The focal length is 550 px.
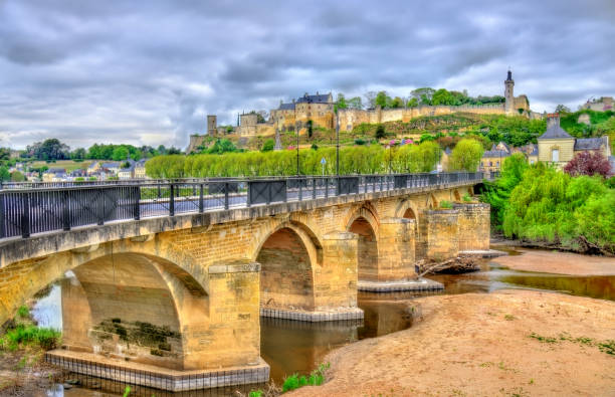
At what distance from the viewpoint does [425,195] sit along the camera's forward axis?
34250 mm

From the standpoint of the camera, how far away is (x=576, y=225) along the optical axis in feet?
122

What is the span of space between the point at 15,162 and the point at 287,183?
66.1 m

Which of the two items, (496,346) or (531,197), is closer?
(496,346)

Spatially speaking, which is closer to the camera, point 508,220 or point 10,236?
point 10,236

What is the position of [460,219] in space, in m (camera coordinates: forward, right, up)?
(37.12, 10.32, -1.42)

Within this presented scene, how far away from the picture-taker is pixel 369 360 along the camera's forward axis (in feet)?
51.5

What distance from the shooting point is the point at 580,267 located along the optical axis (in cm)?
3155

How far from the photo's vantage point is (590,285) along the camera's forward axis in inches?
1061

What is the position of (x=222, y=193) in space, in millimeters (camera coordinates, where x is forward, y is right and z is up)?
(15562, -2398, 142)

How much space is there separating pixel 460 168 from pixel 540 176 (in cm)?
2258

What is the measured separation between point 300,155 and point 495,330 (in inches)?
1992

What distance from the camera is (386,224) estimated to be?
26.2 m

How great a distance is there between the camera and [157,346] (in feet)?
46.0

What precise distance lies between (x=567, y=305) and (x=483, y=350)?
24.4 ft

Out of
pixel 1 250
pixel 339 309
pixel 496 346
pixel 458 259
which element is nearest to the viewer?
pixel 1 250

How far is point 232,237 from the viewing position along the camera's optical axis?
14.6 metres

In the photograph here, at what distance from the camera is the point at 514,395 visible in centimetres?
1214

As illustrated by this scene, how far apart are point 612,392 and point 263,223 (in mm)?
9632

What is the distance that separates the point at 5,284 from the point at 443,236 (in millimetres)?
27412

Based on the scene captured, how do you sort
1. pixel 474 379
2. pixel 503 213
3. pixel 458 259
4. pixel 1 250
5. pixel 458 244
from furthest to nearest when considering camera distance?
pixel 503 213, pixel 458 244, pixel 458 259, pixel 474 379, pixel 1 250

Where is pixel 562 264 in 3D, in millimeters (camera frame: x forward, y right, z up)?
(32531, 15038, -3915)

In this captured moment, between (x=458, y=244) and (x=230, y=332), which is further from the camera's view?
(x=458, y=244)
